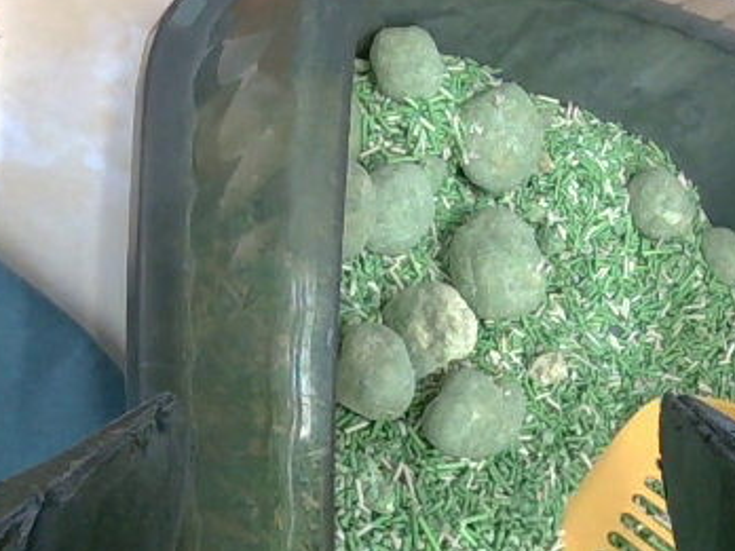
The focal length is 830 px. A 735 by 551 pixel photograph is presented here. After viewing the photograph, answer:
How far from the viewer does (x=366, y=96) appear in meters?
0.261

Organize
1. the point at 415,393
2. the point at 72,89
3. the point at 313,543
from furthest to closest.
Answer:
the point at 72,89 → the point at 415,393 → the point at 313,543

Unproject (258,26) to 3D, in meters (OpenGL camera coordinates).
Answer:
(-0.023, 0.052, -0.178)

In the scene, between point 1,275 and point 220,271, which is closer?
point 220,271

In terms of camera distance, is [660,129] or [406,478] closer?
[406,478]

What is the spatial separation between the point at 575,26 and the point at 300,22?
0.478 ft

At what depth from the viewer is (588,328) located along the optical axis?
287 millimetres

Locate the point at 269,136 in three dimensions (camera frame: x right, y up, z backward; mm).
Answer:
(-19, 28, -167)

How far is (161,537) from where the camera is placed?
0.441 feet

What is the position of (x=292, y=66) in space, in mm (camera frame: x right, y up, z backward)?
(-14, 40, -163)

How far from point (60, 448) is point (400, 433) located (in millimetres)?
88

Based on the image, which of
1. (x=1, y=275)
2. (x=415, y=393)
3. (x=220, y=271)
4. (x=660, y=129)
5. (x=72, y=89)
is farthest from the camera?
(x=660, y=129)

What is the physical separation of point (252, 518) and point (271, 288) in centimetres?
4.3

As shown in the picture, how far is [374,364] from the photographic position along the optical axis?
22.4cm

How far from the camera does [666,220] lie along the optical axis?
0.305 m

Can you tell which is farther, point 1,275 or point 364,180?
point 364,180

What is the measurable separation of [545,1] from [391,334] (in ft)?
0.394

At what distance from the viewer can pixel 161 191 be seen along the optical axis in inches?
7.64

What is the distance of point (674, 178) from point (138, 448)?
0.823 ft

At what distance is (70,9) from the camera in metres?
0.264

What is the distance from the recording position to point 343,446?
8.57 inches

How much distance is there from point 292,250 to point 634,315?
183 mm

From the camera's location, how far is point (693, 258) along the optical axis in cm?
31.6
